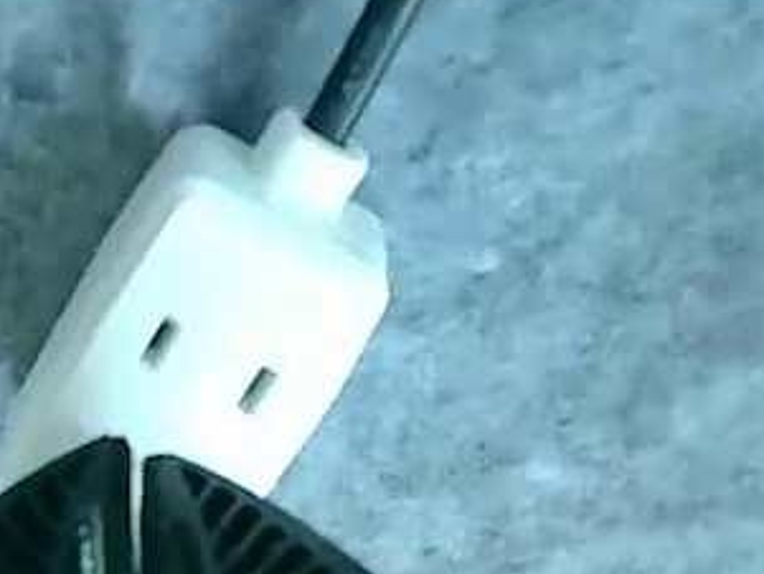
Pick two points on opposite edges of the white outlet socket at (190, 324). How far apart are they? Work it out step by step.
True span ~ 3.2 cm
Edges: (87, 265), (328, 405)
Span in the image = sqrt((328 - 87)**2 + (405 - 265)**2) = 279 px
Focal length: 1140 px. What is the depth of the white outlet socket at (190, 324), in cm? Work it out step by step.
Distance from the camera = focal length * true span / span in the image = 1140 * 3.2 / 279 = 13.1 cm
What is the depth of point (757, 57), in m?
0.130
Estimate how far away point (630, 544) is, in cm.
15.9
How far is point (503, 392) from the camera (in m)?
0.149
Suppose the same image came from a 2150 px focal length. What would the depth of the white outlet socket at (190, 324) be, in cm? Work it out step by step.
Distance from the camera = focal length * true span / span in the image = 2150 * 3.2 / 279 = 24.7 cm
